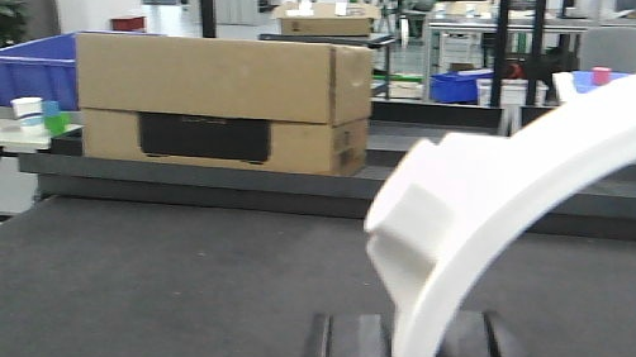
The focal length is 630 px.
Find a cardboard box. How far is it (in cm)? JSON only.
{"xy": [226, 103], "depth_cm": 110.2}
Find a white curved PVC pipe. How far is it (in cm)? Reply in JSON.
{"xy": [465, 194], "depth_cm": 8.7}
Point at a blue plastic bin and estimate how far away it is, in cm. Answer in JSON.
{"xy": [38, 67], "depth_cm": 177.6}
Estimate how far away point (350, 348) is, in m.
0.09
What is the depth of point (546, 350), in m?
0.75
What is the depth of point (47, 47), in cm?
201.0
